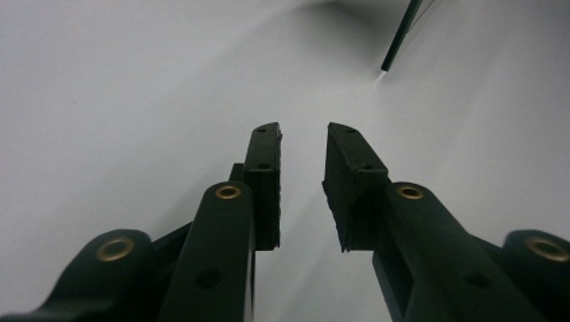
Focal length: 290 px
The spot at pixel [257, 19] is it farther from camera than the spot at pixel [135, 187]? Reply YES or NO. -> YES
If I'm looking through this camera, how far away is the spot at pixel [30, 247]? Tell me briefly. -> Estimated at 4.7 inches.
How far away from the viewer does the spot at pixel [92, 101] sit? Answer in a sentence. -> The spot at pixel [92, 101] sits about 6.1 inches away.
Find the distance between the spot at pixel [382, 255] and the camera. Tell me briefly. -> Roughly 3.0 inches.
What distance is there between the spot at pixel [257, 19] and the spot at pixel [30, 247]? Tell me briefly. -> 7.3 inches or so.
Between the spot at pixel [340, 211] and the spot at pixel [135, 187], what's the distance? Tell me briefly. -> Just about 4.0 inches.
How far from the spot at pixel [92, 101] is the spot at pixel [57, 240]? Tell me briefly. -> Best guess: 2.9 inches.
